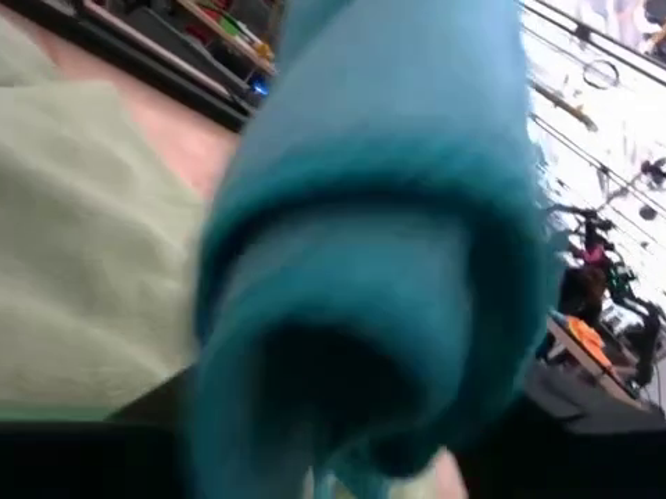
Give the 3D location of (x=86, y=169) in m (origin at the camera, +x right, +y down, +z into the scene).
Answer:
(-0.115, -0.037, 0.201)

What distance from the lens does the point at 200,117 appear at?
0.510 metres

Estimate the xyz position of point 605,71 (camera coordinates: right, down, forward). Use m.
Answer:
(1.894, -1.243, 3.247)

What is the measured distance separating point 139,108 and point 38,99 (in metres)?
0.197

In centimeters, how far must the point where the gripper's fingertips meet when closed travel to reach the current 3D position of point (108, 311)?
11.6

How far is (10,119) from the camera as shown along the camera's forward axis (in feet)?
0.562

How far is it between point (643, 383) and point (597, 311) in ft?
1.527

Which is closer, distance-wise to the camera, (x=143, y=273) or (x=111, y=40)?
(x=143, y=273)

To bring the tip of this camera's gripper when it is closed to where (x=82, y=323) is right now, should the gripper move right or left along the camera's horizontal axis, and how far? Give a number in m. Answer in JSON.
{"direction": "left", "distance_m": 0.097}

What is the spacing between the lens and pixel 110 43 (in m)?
0.413

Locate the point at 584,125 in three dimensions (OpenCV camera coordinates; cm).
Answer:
(180.6, -89.4, 334.6)

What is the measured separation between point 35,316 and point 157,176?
0.514 ft

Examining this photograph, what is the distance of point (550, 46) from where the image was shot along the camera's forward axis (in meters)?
3.392

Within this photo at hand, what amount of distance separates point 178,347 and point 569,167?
3739 millimetres

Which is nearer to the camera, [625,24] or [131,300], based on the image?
[131,300]

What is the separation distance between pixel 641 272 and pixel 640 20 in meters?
1.699

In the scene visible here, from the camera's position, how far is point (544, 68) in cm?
341.1

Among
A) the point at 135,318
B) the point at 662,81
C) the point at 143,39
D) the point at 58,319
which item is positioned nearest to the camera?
the point at 58,319

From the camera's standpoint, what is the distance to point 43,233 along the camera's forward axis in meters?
0.157

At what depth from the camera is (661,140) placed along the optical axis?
3.148m

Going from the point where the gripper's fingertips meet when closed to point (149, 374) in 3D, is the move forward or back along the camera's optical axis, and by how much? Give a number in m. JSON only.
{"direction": "forward", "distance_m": 0.059}

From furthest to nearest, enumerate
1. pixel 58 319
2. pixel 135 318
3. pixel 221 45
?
pixel 221 45
pixel 135 318
pixel 58 319

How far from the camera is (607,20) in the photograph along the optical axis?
320.0cm

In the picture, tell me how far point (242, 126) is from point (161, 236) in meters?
0.369

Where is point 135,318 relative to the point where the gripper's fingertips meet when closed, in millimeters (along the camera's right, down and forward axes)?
(-88, 10, 77)

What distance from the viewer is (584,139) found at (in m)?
3.349

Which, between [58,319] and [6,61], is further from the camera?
[6,61]
